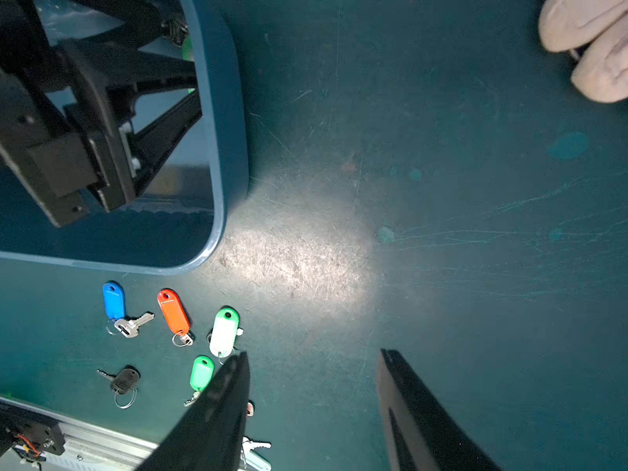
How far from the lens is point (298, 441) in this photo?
30.7 centimetres

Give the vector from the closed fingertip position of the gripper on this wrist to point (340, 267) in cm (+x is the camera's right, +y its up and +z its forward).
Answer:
(1.9, 2.4, 12.0)

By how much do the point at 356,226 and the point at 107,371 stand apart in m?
0.353

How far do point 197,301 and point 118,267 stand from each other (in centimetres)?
9.9

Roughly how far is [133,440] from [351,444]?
1.013 ft

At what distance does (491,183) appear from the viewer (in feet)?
0.576

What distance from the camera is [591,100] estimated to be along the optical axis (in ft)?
0.496

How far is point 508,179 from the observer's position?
17.3cm

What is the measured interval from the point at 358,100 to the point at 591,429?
0.318 meters

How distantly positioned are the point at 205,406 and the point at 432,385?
23.7cm

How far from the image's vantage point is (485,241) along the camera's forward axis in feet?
0.623

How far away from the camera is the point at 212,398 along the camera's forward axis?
0.072 m

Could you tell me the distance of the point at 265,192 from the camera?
0.664ft

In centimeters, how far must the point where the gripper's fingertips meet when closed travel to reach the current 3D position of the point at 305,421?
24.1

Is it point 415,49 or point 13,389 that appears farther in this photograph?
point 13,389

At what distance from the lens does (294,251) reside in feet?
0.712

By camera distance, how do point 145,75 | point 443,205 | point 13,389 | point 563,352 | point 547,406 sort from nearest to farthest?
point 145,75
point 443,205
point 563,352
point 547,406
point 13,389

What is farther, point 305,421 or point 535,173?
point 305,421

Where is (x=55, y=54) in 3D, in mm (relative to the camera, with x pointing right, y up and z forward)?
(-108, 70, 104)

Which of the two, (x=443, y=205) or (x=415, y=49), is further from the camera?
(x=443, y=205)

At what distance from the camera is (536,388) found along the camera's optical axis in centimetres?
22.8

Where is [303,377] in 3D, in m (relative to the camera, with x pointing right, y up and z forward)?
(-0.011, -0.132, 0.269)

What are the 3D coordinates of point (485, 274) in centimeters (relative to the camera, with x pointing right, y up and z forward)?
(12.5, -2.6, 19.9)

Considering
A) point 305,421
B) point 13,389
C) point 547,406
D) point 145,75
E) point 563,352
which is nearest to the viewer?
point 145,75

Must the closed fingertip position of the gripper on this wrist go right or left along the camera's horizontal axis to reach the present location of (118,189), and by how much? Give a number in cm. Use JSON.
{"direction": "left", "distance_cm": 9.5}

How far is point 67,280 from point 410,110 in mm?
364

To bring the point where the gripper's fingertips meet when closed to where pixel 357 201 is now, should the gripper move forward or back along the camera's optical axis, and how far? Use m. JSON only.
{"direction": "forward", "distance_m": 0.098}
